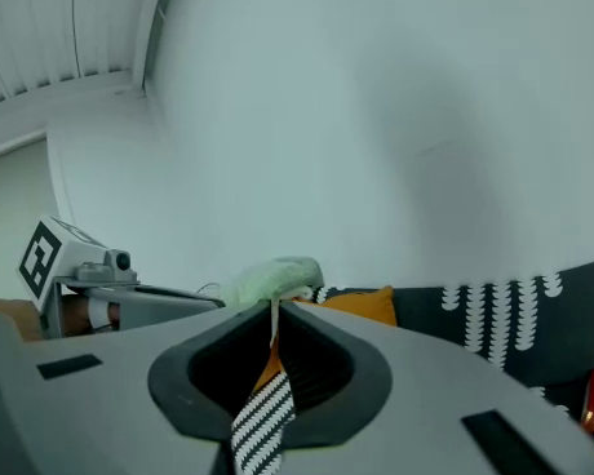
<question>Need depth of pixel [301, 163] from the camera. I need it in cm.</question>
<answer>I'd estimate 63.9 centimetres.</answer>
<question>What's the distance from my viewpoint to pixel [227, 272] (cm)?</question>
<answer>144.7 centimetres.</answer>
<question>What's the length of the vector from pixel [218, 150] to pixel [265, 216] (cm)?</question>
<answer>45.8 centimetres or so.</answer>
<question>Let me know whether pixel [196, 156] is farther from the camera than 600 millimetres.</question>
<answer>yes</answer>
